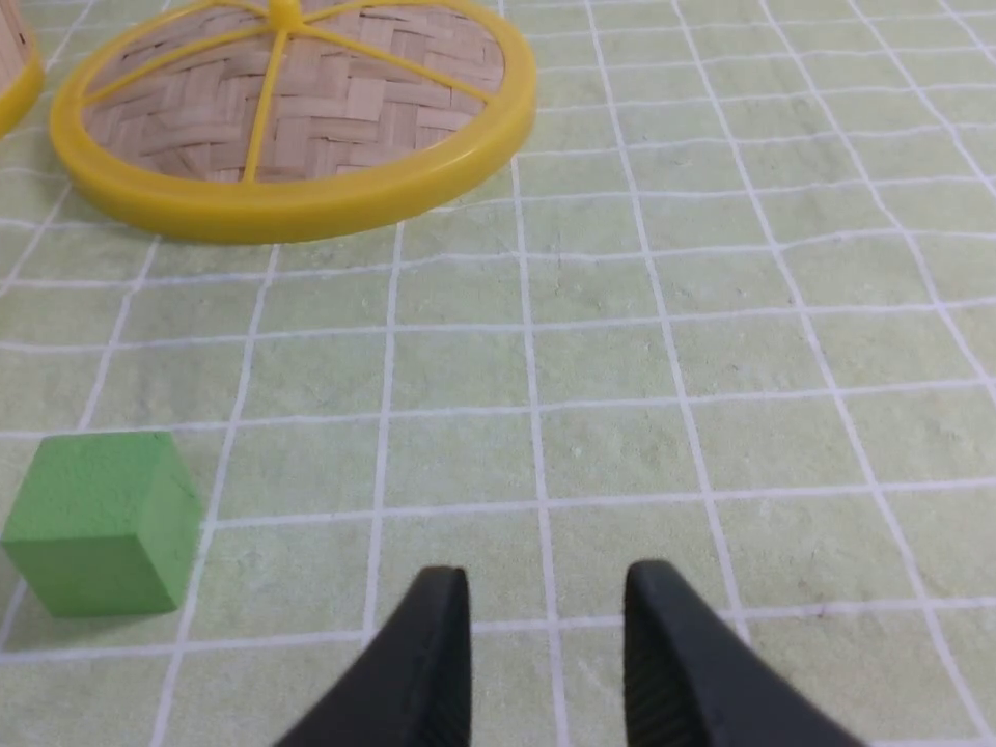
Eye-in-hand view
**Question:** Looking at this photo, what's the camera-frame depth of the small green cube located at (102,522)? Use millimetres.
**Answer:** ~229mm

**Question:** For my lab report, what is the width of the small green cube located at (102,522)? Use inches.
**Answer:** ~2.1in

